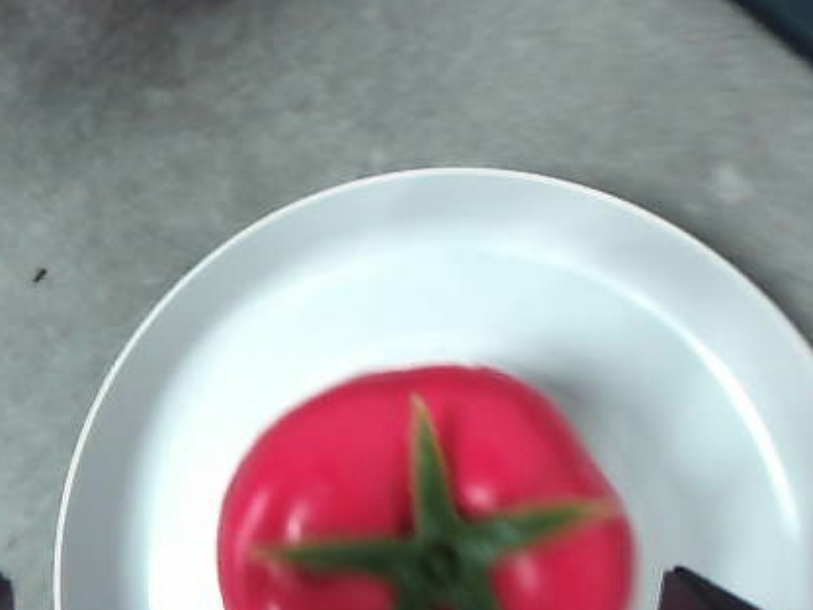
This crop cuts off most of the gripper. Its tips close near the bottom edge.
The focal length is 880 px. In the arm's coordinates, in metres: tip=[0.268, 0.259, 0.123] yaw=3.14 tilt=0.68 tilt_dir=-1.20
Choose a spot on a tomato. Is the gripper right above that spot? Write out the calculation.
Tomato: at (427, 554)
Where the gripper would land: (385, 601)
Error right in the picture ≈ 0.007 m
Error up in the picture ≈ 0.008 m
Picture right, in the arm's axes = (cos(yaw), sin(yaw)) = (cos(3.14), sin(3.14)) = (-1.000, 0.002)
Picture up, in the arm's axes = (-sin(yaw), cos(yaw)) = (-0.002, -1.000)
Move = error right × picture right + error up × picture up = 0.007 × (-1.000, 0.002) + 0.008 × (-0.002, -1.000) = (-0.007, -0.008) m
New position = tip + move = (0.268, 0.259) + (-0.007, -0.008) = (0.261, 0.251) m
Length of the move = √((-0.007)² + (-0.008)²) = 0.011 m
Lined up (within 0.02 m)? 0.011 < 0.02, so yes
